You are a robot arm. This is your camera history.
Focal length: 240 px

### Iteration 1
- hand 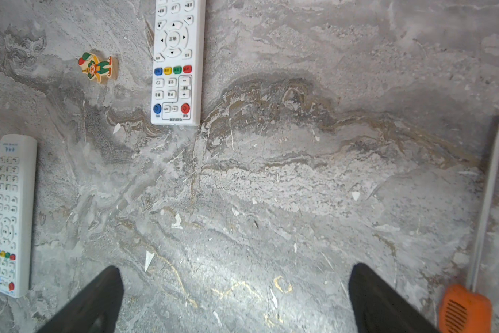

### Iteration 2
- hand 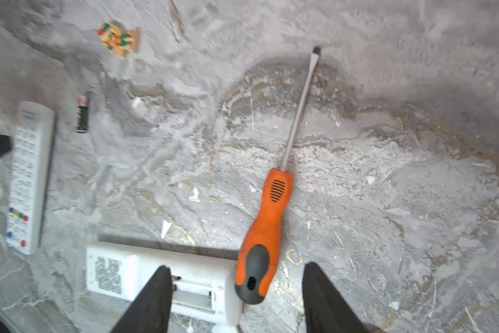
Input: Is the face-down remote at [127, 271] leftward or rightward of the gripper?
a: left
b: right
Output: a
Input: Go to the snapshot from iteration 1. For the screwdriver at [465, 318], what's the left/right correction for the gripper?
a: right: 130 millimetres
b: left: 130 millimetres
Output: a
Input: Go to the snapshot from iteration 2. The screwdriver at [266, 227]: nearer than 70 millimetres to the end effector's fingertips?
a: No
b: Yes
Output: a
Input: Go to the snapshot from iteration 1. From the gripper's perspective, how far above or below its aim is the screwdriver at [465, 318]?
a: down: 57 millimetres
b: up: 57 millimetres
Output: a
